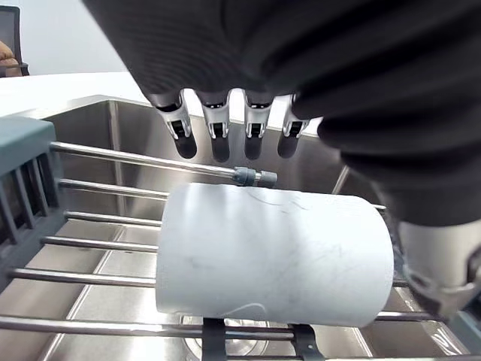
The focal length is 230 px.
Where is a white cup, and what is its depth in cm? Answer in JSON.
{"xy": [275, 259], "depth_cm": 10.3}
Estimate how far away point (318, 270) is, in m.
0.104
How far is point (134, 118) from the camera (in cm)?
34.4
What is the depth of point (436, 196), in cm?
6.2
